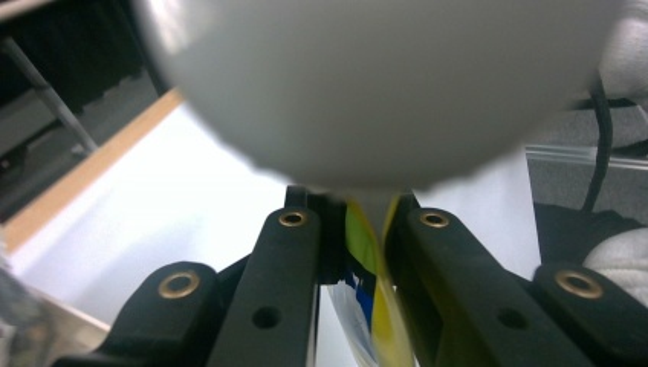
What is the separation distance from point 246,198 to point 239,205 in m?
0.012

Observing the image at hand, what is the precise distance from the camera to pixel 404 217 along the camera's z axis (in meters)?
0.081

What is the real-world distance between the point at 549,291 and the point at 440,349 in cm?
2.2

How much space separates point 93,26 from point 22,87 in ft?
3.035

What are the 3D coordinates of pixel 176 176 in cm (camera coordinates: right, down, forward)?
(-18.5, -0.9, 41.5)

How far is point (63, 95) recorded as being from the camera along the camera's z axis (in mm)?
2034

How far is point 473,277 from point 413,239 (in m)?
0.017

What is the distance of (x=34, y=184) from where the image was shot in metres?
1.604

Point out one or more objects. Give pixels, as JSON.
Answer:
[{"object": "blurred cap", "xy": [367, 84]}]

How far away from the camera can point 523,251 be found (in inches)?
10.74

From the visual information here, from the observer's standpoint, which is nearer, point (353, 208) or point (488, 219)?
point (353, 208)

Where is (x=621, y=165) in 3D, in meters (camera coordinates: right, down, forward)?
(1.038, -0.063, 1.150)

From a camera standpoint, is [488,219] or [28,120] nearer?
[488,219]

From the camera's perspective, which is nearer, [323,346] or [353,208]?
[353,208]

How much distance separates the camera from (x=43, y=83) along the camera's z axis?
1.496 metres

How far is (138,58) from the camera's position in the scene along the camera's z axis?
248.8 cm

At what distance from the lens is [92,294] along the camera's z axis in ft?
0.997

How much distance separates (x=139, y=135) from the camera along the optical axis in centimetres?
53.7
